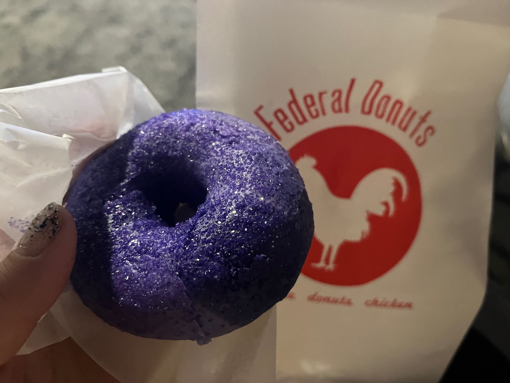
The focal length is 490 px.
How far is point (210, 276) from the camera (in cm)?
14.5
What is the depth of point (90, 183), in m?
0.168
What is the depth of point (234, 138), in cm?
16.6
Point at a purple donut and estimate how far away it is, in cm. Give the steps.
Position in the image: (198, 244)
Opposite edges: (73, 285), (297, 173)
Apparent span = √((297 - 73)² + (285 - 173)²) = 250 px
True span ≈ 8.0 cm
Distance = focal length · true span / apparent span = 490 · 8.0 / 250 = 15.7 cm
